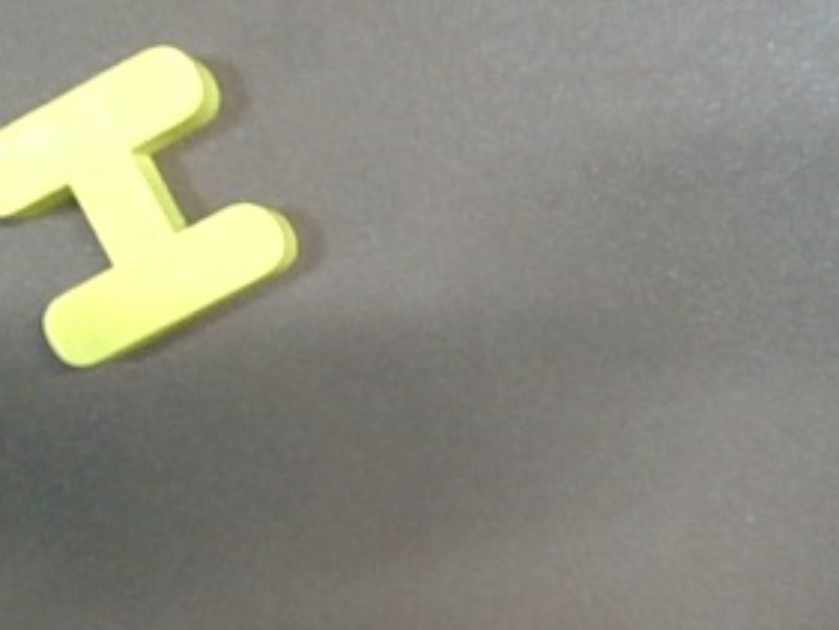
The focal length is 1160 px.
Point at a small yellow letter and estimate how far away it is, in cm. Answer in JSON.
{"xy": [91, 144], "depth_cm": 13.6}
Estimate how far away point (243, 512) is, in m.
0.151
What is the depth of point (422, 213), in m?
0.144
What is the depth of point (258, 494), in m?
0.151
